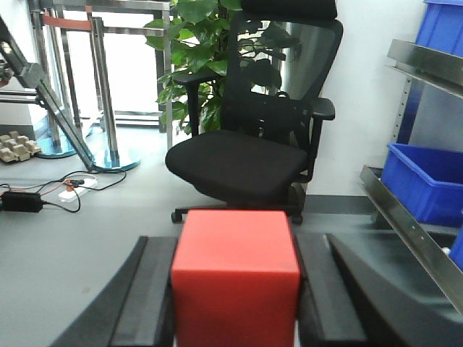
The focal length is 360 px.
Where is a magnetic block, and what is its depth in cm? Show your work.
Position in the image: (236, 274)
Opposite edges: (172, 278), (299, 278)
Apparent span = 299 - 172 = 127 px
True span: about 3.0 cm
Depth = focal length * true span / apparent span = 360 * 3.0 / 127 = 8.5 cm
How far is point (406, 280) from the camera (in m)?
1.457
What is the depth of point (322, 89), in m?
1.588
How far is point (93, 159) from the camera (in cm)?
221.5
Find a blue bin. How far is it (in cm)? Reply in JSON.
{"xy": [423, 176], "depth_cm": 121.6}
